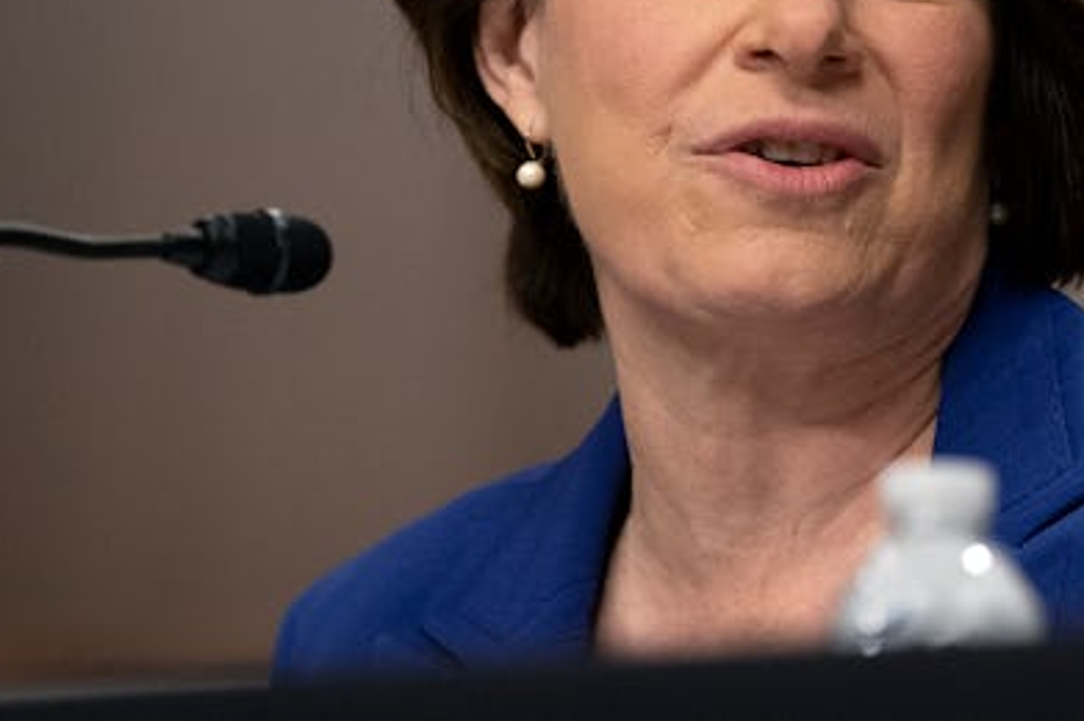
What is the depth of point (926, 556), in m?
3.250
